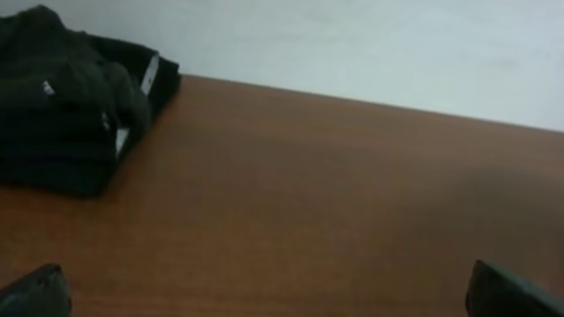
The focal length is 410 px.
How far away from the viewer does the surface at [337, 212] sit, in cm?
Answer: 40.7 cm.
Can you estimate how far the surface at [181, 221] is from the surface at [203, 22], in cm?
Answer: 32.9 cm.
Could you figure out which of the surface at [181, 221] and the surface at [189, 135] is farther away?
Answer: The surface at [189, 135].
What is the true 3D distance from the surface at [337, 212] to the surface at [191, 4], in cm?
Answer: 35.4 cm.
